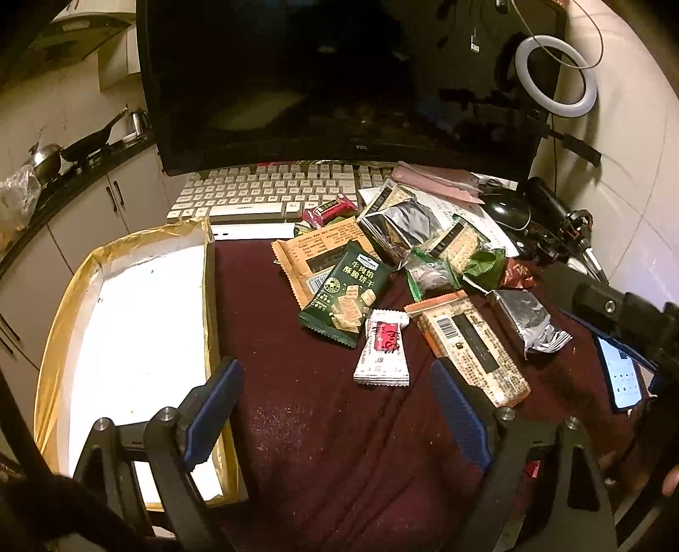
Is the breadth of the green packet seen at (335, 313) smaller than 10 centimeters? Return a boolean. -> True
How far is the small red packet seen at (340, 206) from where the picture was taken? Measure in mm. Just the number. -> 306
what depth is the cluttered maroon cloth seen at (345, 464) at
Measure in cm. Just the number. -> 13.8
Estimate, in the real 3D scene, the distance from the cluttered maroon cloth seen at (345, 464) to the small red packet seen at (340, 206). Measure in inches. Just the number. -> 10.6
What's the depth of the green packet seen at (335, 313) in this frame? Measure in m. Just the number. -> 0.214
